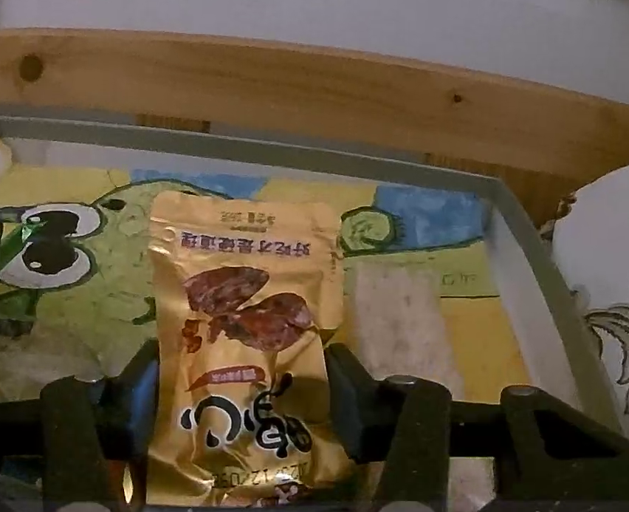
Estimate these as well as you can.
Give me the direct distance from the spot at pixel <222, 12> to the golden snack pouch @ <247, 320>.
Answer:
12 inches
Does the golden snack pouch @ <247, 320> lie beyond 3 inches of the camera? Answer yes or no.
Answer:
yes
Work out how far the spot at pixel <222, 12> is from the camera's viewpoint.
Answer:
15 inches
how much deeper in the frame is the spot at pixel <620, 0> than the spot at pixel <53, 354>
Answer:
7 inches
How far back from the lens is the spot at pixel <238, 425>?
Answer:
5 inches
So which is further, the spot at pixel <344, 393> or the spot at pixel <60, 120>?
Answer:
the spot at pixel <60, 120>
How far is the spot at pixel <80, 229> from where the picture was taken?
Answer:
11 inches
